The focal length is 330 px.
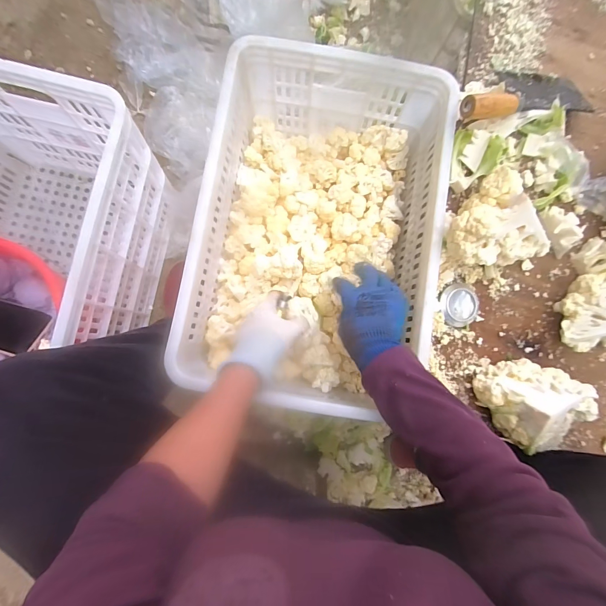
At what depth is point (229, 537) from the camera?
24.4cm

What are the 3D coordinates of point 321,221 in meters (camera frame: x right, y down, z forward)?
(0.036, -0.157, 0.636)

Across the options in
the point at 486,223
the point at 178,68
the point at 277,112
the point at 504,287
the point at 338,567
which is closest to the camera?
the point at 338,567

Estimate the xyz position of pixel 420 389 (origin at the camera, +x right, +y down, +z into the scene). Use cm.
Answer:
(13.2, 9.8, 37.3)

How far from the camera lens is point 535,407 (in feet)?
1.335

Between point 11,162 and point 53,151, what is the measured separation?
10.4cm

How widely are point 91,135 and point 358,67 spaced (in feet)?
1.568

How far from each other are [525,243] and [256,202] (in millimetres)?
407

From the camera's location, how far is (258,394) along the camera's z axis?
0.417 m

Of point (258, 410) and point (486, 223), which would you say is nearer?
point (486, 223)

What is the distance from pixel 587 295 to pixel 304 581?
1.689ft

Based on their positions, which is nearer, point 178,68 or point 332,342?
point 332,342

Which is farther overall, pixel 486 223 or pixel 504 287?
pixel 504 287

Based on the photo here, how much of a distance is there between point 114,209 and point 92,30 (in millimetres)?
589

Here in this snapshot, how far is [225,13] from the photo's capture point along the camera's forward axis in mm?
655

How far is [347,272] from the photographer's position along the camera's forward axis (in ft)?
1.932

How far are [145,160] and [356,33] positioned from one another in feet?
2.176

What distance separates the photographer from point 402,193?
656mm

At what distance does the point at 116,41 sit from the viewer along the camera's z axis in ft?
2.476

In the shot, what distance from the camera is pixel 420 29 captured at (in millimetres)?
770

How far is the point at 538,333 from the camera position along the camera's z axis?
507 mm

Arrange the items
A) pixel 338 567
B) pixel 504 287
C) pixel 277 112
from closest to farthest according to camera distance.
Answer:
pixel 338 567, pixel 504 287, pixel 277 112

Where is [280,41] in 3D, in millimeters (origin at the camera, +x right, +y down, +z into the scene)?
(-34, -395, 499)
